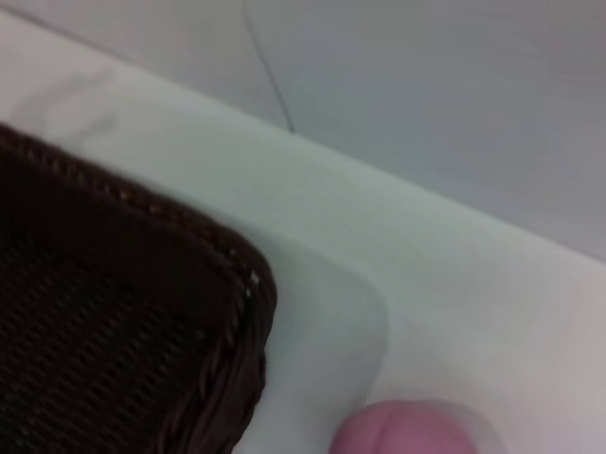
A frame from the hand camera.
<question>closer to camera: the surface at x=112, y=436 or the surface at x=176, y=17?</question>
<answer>Between the surface at x=112, y=436 and the surface at x=176, y=17, the one closer to the camera is the surface at x=112, y=436.</answer>
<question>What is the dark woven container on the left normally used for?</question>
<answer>Holding or storing items</answer>
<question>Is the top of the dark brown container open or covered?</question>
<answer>Open</answer>
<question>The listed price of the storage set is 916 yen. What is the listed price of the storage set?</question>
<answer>916 yen</answer>
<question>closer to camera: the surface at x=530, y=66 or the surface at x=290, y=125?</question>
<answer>The surface at x=530, y=66 and the surface at x=290, y=125 differ in depth, and the closer of them is the surface at x=530, y=66.</answer>
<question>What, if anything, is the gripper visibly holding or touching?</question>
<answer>The gripper is not visibly holding or touching anything in this photo.</answer>
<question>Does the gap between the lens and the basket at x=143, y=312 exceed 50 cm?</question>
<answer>no</answer>
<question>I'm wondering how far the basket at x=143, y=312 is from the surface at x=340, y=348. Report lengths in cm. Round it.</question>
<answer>The direct distance between the surface at x=340, y=348 and the basket at x=143, y=312 works out to 13 cm.</answer>
